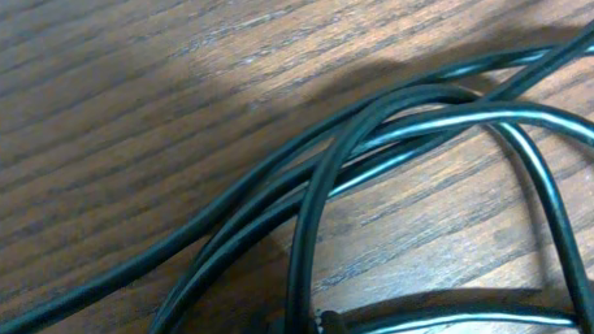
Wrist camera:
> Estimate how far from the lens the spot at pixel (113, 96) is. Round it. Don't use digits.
four inches
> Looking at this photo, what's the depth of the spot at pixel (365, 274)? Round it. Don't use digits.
four inches
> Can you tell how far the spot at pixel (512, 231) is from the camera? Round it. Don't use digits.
four inches
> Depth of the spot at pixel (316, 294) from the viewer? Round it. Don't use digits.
four inches
